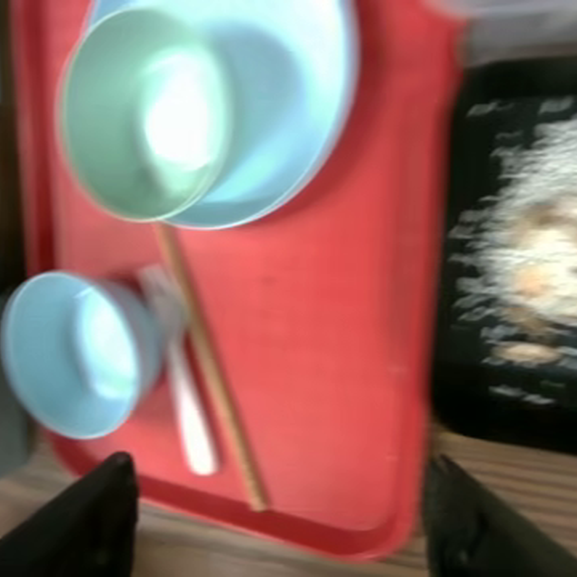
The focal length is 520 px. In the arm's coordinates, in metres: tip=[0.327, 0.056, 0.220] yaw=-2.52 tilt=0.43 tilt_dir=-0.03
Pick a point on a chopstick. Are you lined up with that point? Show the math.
Chopstick: at (213, 379)
Going straight down, the gripper lands at: (414, 285)
Offset right in the picture: about -0.135 m
Offset up in the picture: about -0.077 m
Picture right, in the arm's axes = (cos(yaw), sin(yaw)) = (cos(-2.52), sin(-2.52)) = (-0.813, -0.582)
Picture up, in the arm's axes = (-sin(yaw), cos(yaw)) = (0.582, -0.813)
Move = offset right * picture right + offset up * picture up = -0.135 * (-0.813, -0.582) + (-0.077) * (0.582, -0.813) = (0.065, 0.141) m
Target = tip + move = (0.327, 0.056) + (0.065, 0.141) = (0.392, 0.197) m
Length of the move = sqrt(0.065^2 + 0.141^2) = 0.155 m
Lined up (within 0.02 m)? 0.155 >= 0.02, so no
